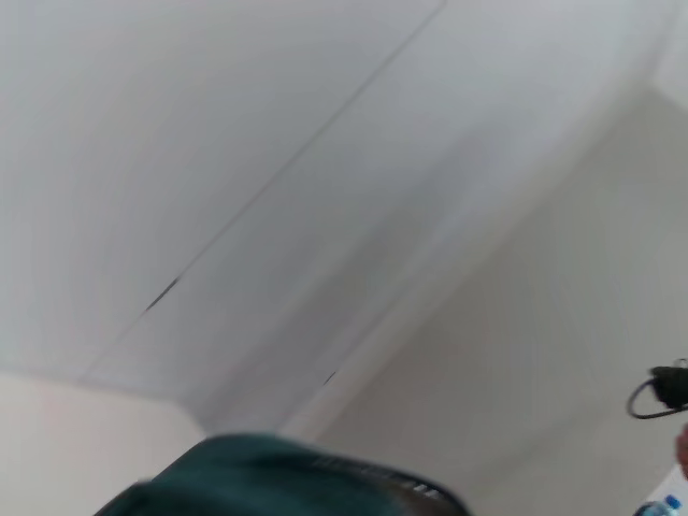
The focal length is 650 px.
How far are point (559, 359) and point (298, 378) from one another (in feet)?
2.579

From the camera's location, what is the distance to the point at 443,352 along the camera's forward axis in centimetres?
171.6

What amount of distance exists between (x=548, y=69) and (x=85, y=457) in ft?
2.931

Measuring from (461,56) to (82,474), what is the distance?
2.033ft

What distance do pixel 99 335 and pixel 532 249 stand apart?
1.331 m

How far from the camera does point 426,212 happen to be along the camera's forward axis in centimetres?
112.6

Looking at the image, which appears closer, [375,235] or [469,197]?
[375,235]

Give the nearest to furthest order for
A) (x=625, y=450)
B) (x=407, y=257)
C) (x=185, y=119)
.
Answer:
(x=185, y=119) < (x=407, y=257) < (x=625, y=450)

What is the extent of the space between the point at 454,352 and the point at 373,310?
1.614ft

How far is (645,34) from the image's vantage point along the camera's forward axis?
1.358 metres

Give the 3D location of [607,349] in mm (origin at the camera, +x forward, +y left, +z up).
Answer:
(1686, -690, -226)

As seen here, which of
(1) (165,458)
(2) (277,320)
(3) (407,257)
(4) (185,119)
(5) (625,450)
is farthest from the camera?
(5) (625,450)

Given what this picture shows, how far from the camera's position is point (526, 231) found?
175.3cm

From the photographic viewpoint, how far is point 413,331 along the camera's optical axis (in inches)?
67.29

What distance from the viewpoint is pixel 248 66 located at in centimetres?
53.5

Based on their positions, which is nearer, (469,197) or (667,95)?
(469,197)

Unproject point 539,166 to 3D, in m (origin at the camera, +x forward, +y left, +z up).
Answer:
(1.476, -0.452, 0.214)

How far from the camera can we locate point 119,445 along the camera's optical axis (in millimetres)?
654

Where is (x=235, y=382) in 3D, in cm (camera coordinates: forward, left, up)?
(101.5, 15.7, -18.7)

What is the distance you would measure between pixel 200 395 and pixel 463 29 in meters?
0.601

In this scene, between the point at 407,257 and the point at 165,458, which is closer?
the point at 165,458

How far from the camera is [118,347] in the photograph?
69.3 centimetres

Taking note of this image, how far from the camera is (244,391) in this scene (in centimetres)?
107.4
